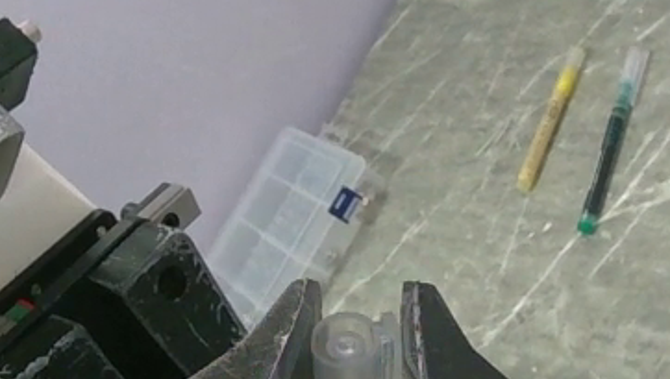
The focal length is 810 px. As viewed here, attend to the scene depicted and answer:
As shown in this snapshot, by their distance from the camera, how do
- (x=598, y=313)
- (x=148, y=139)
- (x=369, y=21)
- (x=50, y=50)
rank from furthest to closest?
(x=369, y=21), (x=148, y=139), (x=50, y=50), (x=598, y=313)

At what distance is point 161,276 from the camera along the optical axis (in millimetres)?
183

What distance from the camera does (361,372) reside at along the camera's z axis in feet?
0.41

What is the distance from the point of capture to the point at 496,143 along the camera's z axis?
62.5 centimetres

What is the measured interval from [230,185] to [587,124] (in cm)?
36.2

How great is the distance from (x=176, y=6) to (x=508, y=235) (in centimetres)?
36.3

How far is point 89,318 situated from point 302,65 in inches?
25.58

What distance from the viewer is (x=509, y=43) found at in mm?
666

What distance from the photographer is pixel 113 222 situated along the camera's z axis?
196 millimetres

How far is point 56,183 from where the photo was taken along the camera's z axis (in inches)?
7.37

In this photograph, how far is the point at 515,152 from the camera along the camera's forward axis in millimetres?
603

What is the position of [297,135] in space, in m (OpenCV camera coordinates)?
(-0.034, -0.050, 0.755)

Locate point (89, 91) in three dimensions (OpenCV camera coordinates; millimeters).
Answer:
(-206, -83, 699)

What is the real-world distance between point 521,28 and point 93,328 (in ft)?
1.82

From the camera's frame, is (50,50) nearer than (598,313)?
No

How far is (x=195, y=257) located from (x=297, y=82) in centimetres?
63.5

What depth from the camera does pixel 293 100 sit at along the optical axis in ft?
2.66

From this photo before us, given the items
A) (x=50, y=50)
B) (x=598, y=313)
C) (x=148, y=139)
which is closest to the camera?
(x=598, y=313)

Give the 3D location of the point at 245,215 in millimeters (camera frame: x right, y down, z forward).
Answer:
(-83, 25, 763)

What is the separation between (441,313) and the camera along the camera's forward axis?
124mm

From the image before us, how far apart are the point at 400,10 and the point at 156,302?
674 mm
